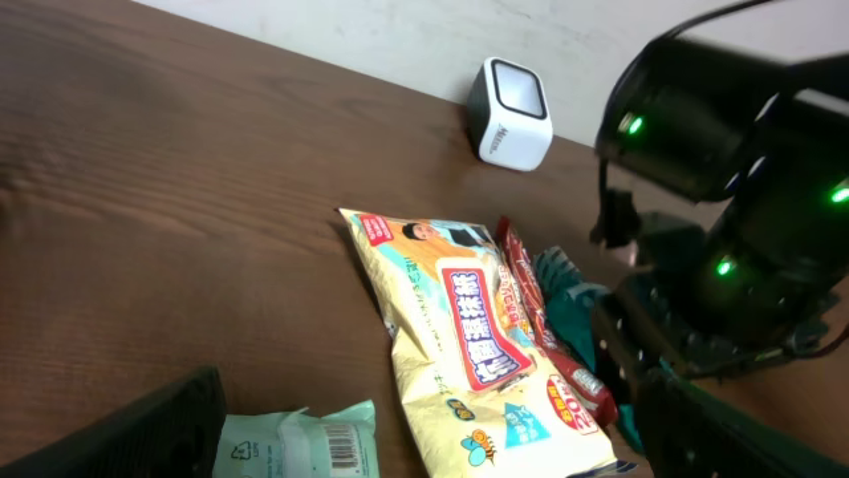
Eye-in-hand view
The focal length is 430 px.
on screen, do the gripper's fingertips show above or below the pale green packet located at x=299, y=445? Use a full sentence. In the picture, the gripper's fingertips are above the pale green packet located at x=299, y=445.
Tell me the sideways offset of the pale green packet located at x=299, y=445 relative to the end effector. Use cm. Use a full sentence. To line the gripper up with the pale green packet located at x=299, y=445, it needs to move 5.7cm left.
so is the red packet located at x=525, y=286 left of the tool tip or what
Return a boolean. false
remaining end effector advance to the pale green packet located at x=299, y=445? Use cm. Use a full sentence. In the gripper's forward direction, the gap from the tips to the pale green packet located at x=299, y=445 measures 6.2cm.
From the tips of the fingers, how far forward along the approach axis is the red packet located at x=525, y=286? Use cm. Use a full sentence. Along where the gripper points, the separation between its tips and the red packet located at x=525, y=286 is 20.4cm.
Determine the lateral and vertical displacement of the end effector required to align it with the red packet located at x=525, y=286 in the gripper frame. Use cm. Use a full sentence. To line the gripper up with the red packet located at x=525, y=286 in its own frame, it should move 7.4cm right and 10.1cm down.
